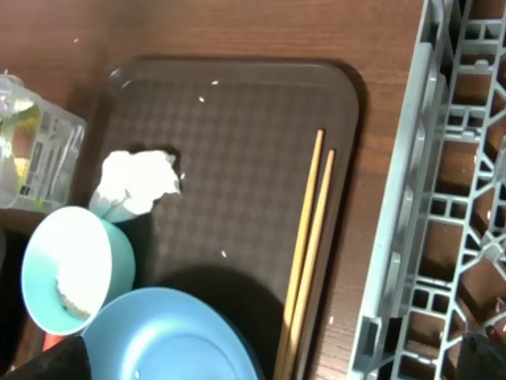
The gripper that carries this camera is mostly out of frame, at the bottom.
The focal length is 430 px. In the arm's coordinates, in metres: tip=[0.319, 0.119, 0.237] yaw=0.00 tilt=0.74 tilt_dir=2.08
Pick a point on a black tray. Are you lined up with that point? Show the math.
Black tray: at (235, 113)
Spot straight below the gripper: (414, 325)
Gap right in the image ≈ -0.152 m
Gap up in the image ≈ 0.191 m
Image right, in the arm's axes = (cos(yaw), sin(yaw)) = (cos(0.00), sin(0.00)) = (1.000, 0.000)
Image up, in the arm's axes = (-sin(yaw), cos(yaw)) = (0.000, 1.000)
Move = gap right × image right + gap up × image up = -0.152 × (1.000, 0.000) + 0.191 × (0.000, 1.000) = (-0.152, 0.191) m
Goal = tip + move = (0.319, 0.119) + (-0.152, 0.191) = (0.167, 0.310) m
Distance to move = √((-0.152)² + 0.191²) = 0.244 m
Lined up (within 0.02 m)? 0.244 ≥ 0.02, so no
